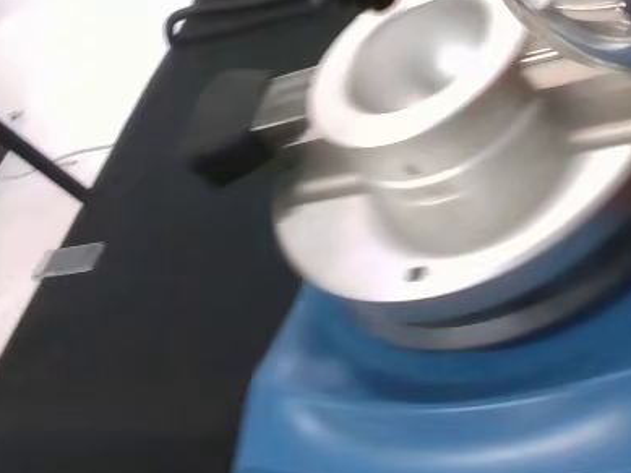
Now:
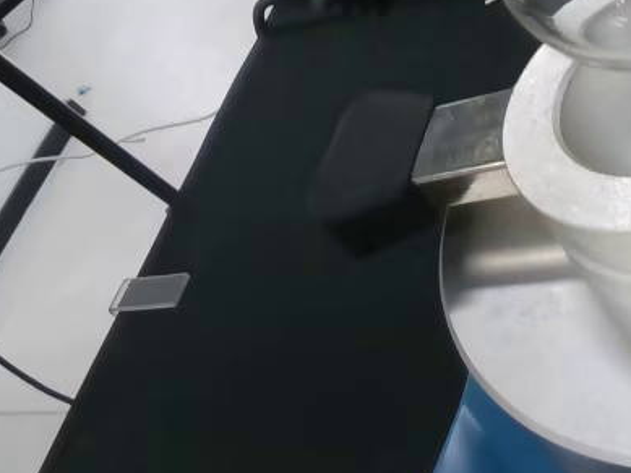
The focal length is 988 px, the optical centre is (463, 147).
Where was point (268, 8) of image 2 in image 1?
[178, 23]
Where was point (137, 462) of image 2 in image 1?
[56, 392]
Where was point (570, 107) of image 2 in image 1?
[358, 72]
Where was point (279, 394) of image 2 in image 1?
[175, 329]
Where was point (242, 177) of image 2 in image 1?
[151, 163]
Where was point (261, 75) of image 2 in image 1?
[170, 78]
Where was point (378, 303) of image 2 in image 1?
[258, 255]
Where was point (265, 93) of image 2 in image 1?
[173, 93]
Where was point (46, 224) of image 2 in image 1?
out of view
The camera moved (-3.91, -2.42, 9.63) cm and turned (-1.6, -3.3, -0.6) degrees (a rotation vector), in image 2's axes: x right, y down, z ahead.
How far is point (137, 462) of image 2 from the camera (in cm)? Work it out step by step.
In image 1: (56, 392)
Lens distortion: small
Corrected for the turn = (56, 392) rotated by (1.6, 3.3, 0.6) degrees = (121, 354)
Disparity in y = 354 - 462 = -108 px
Pixels from centre = 354 - 147 = 207 px
Depth = (focal length · move down - pixels from centre · move ahead) / disparity = (988 · (-2.42) - 207 · 9.63) / (-108) = (-2390.96 - 1993.41) / (-108) = -4384.37 / (-108) = 40.6 cm
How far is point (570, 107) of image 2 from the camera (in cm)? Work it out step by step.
In image 1: (358, 72)
Lens distortion: small
Corrected for the turn = (358, 72) rotated by (1.6, 3.3, 0.6) degrees = (416, 44)
Disparity in x = 416 - 570 = -154 px
Pixels from centre = 416 - 463 = -47 px
Depth = (focal length · move right - pixels from centre · move ahead) / disparity = (988 · (-3.91) - (-47) · 9.63) / (-154) = (-3863.08 - (-452.61)) / (-154) = -3410.47 / (-154) = 22.1 cm
